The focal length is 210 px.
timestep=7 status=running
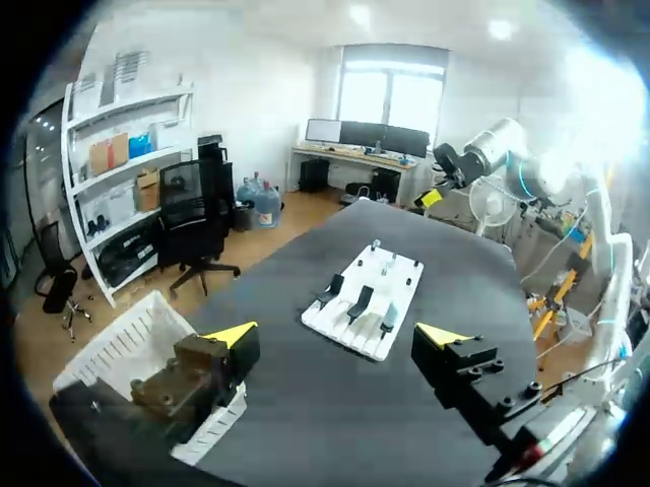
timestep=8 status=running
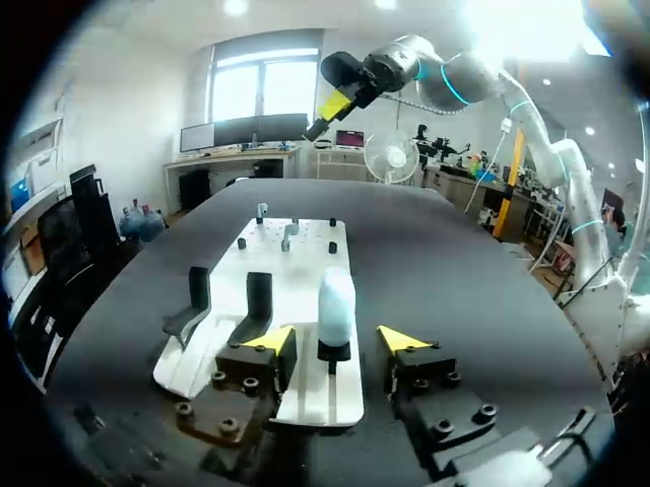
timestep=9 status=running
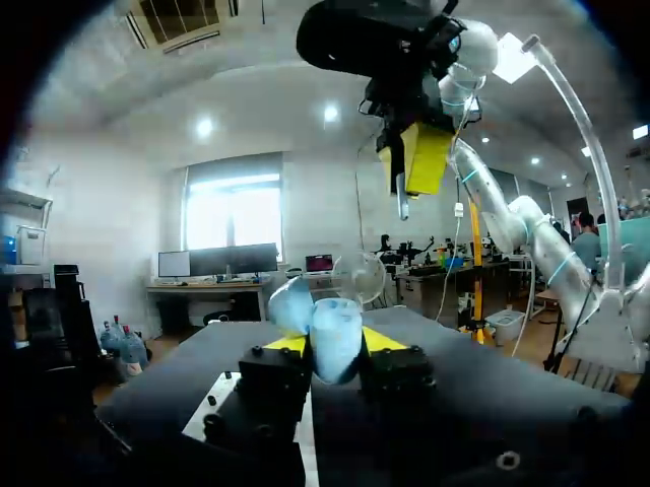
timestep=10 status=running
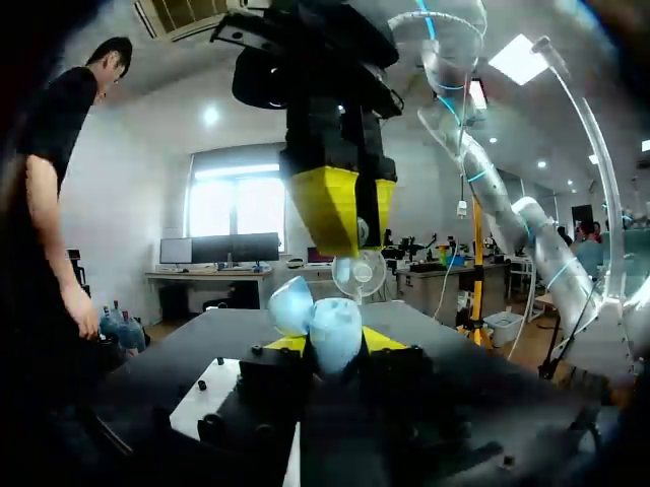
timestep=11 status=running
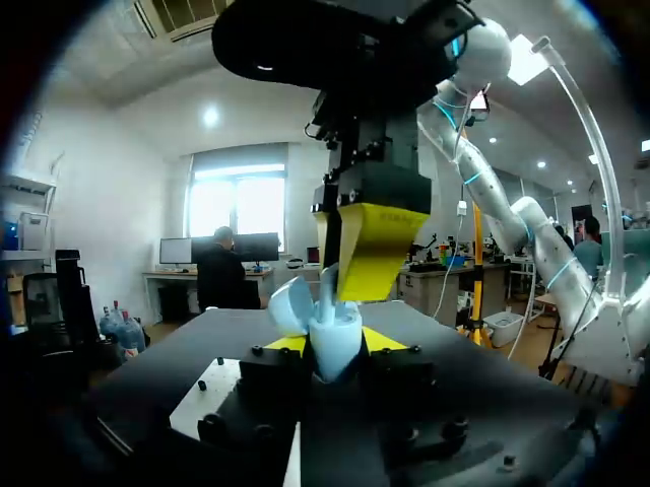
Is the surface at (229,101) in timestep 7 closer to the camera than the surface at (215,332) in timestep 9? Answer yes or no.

no

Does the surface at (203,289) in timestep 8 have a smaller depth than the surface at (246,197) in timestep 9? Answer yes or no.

yes

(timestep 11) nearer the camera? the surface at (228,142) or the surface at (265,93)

surface at (265,93)

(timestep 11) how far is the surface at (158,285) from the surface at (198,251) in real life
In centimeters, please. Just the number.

82.4

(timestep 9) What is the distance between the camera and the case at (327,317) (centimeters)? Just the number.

9.9

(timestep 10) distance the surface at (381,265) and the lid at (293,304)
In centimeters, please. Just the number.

116.6

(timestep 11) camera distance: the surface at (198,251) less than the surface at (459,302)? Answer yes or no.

no

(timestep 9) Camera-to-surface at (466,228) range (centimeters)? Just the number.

287.1

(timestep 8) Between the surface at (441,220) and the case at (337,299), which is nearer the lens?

case at (337,299)

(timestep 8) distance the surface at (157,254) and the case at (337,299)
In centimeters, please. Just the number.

30.0

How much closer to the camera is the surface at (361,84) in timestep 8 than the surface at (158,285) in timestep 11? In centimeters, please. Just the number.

185.1

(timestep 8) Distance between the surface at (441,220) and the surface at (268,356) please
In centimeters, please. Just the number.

44.8

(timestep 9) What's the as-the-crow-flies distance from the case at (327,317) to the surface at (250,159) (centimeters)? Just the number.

313.9

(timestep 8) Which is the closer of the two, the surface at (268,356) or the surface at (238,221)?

surface at (268,356)

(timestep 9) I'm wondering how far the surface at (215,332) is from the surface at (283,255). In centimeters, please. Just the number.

216.3

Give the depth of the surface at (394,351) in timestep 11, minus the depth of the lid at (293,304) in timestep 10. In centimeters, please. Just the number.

-2.5

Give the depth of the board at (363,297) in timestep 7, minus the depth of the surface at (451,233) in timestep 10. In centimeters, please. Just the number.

-243.4

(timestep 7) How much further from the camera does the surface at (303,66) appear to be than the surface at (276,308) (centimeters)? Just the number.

182.6

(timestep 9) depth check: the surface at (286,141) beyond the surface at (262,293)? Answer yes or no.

yes

